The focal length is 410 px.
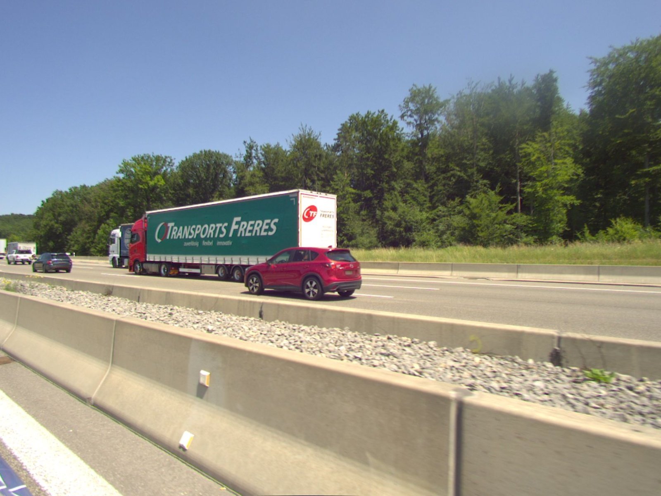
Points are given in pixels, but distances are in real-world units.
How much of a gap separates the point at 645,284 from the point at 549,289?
5181 mm

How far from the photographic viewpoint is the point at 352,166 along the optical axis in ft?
259

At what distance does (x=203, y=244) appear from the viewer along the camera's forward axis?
71.6 feet

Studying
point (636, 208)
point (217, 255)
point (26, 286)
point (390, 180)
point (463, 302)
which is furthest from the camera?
point (390, 180)

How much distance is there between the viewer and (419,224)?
5132cm

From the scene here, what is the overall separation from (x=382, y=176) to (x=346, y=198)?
60848 mm

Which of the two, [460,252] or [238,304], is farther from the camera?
[460,252]

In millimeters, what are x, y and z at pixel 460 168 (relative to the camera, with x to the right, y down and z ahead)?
(22469, -13476, 72667)

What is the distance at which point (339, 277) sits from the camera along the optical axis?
1183cm

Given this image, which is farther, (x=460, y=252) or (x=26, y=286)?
(x=460, y=252)

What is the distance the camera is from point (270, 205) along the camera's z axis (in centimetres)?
1849

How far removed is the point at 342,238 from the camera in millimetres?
16551

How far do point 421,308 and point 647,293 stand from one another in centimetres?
955

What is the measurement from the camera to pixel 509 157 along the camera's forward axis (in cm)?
5856

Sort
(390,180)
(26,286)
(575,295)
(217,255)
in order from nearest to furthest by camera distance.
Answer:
(26,286), (575,295), (217,255), (390,180)

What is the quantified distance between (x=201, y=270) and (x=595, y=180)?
6134 cm

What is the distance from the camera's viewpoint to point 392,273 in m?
10.8

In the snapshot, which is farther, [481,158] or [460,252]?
[481,158]

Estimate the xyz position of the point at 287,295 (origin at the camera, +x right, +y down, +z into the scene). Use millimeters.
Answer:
(-1537, 1637, 14592)

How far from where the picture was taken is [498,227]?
157ft

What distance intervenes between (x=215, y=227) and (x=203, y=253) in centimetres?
180

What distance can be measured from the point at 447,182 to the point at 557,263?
43.2 m

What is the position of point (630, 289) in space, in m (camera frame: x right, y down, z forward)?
(11.70, 1.58, 16.71)
